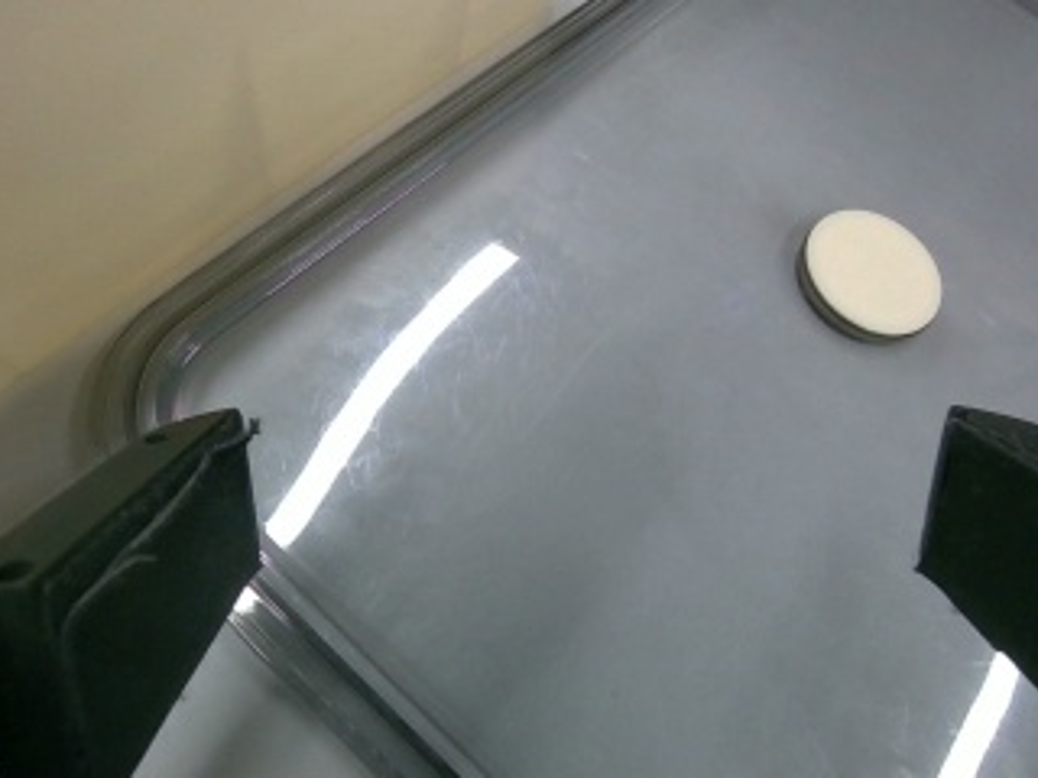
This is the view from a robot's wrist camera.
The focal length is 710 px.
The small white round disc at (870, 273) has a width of thirty-five millimetres.
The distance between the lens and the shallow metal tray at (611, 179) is one hundred seventy-two millimetres.
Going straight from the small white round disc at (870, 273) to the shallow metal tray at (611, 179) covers sixty-seven millimetres.
